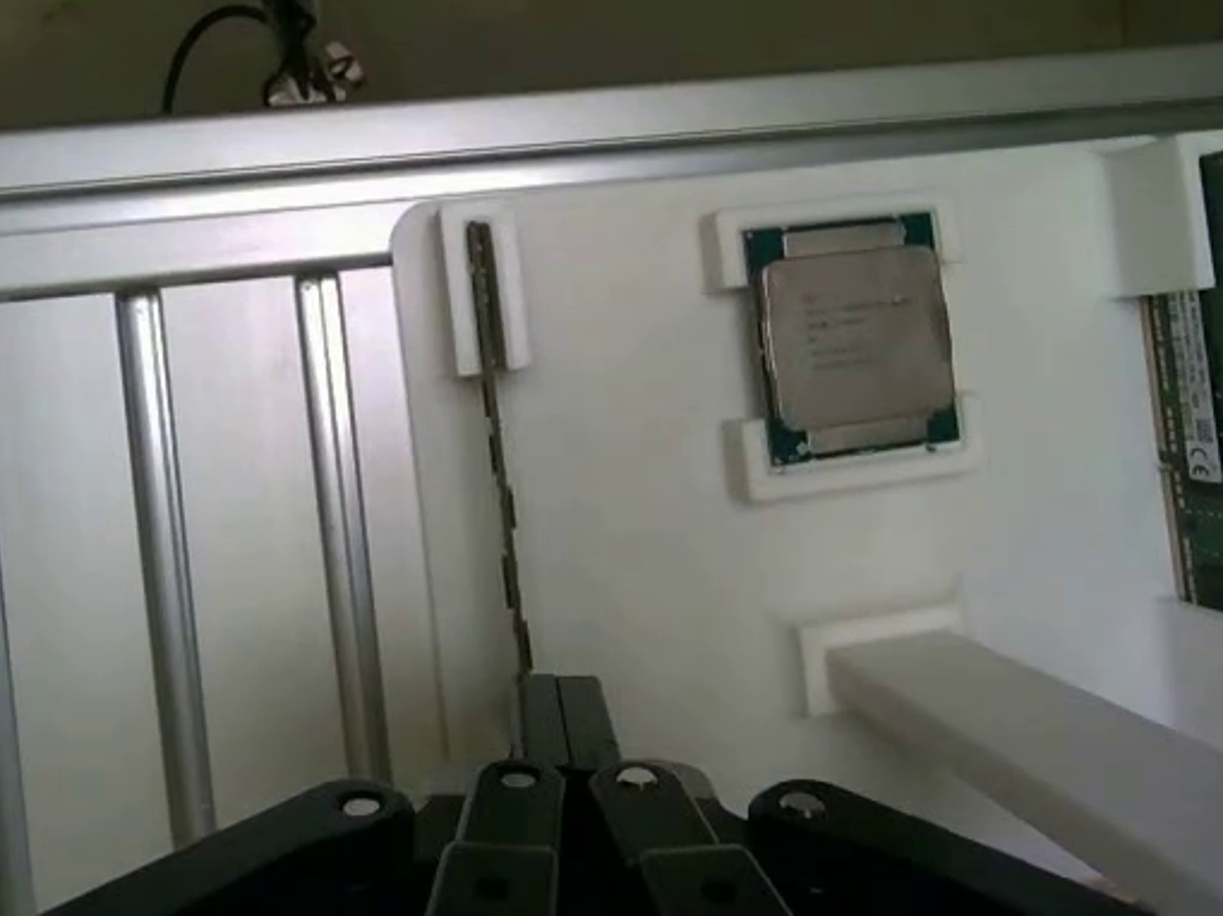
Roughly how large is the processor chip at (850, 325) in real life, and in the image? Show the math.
Real size ≈ 5.1 cm
Edge pixels: (838, 224), (867, 453)
Size in pixels = √((867 - 838)² + (453 - 224)²) = 231 px
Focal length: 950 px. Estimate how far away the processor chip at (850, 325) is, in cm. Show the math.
Depth = focal length × real size / size in pixels = 950 × 5.1 / 231 = 21.0 cm
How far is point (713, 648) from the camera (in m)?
0.211
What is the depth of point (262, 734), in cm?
20.8
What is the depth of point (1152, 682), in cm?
22.4
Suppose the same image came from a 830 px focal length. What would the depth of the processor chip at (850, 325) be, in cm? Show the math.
Depth = focal length × real size / size in pixels = 830 × 5.1 / 231 = 18.3 cm
